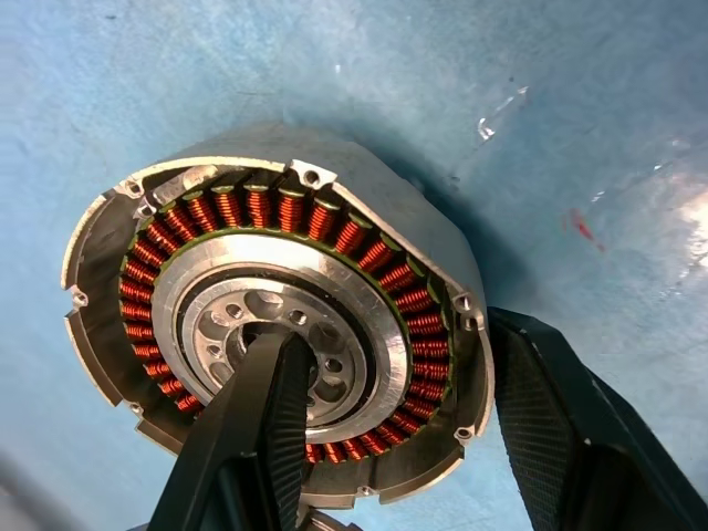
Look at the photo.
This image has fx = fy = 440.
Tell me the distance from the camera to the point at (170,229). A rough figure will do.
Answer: 10 cm
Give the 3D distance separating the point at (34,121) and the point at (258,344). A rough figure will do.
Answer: 11 cm
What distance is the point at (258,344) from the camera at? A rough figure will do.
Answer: 9 cm
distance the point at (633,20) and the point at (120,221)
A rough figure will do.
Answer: 11 cm
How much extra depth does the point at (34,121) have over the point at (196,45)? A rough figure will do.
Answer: 4 cm
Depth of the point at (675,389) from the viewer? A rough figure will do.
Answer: 10 cm
